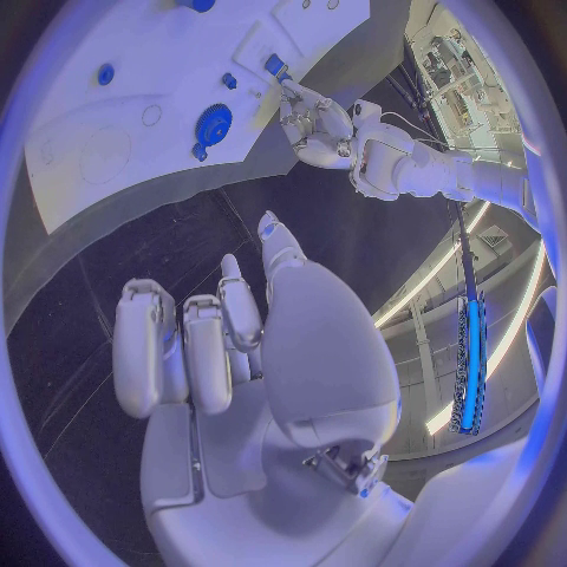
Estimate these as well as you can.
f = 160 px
Does the camera see pixel (x=207, y=288) at a greater distance than pixel (x=168, y=157)?
Yes.

Does the camera see pixel (x=212, y=149) at a greater distance than pixel (x=357, y=282)?
No.

Does the camera see pixel (x=167, y=152) at a greater distance than pixel (x=339, y=220)?
No.

